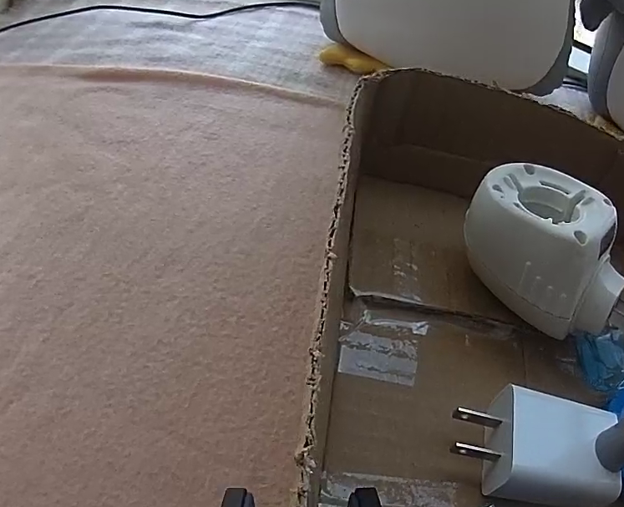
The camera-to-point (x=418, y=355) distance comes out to 7.3 inches.
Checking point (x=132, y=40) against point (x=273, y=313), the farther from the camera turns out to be point (x=132, y=40).
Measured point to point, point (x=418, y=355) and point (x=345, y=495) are 2.4 inches apart.
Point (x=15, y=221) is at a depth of 8.6 inches.
